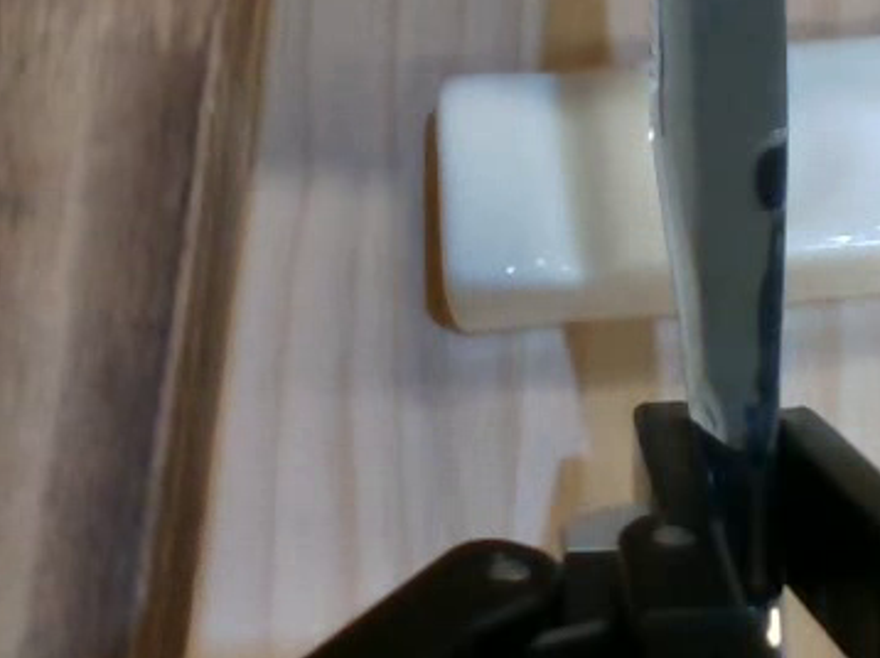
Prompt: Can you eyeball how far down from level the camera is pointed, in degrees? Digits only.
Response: 74

